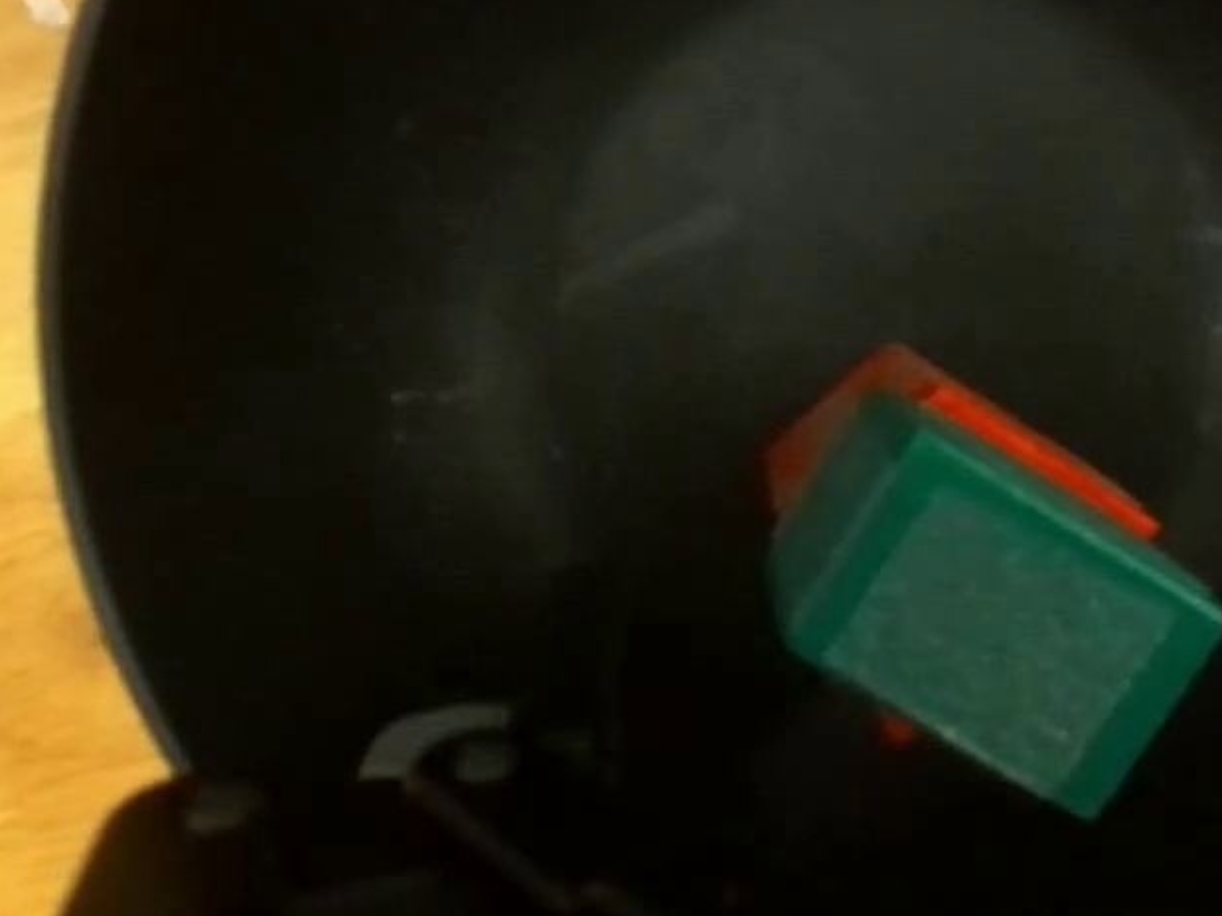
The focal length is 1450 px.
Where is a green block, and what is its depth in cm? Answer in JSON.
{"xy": [968, 599], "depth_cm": 13.6}
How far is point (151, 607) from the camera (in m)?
0.148
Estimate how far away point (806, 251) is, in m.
0.193
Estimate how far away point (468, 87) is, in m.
0.175
